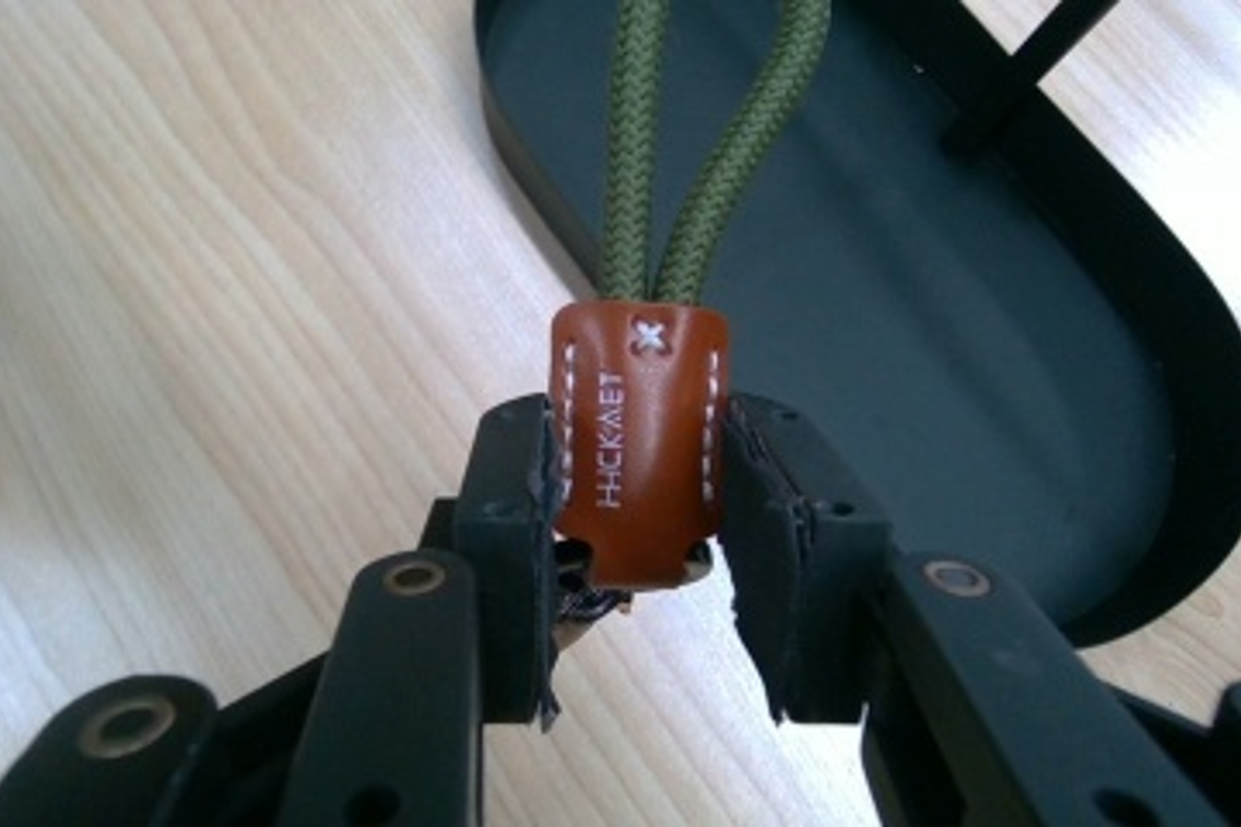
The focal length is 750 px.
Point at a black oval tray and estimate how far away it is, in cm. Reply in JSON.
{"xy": [970, 301], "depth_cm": 25.4}
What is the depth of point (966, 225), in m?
0.261
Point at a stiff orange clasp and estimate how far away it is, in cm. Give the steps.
Location: (639, 353)
Edges: (637, 304), (637, 587)
Size in the image = 587 - 304 = 283 px
Physical size ~ 3.7 cm
Depth = focal length * physical size / size in the image = 750 * 3.7 / 283 = 9.8 cm
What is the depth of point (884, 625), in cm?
7.3
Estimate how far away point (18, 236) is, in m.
0.238
